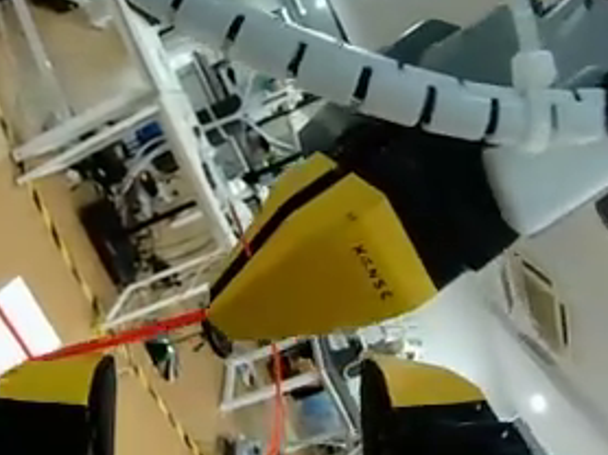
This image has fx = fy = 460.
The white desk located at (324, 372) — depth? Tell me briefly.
The white desk located at (324, 372) sits 258.7 cm from the camera.

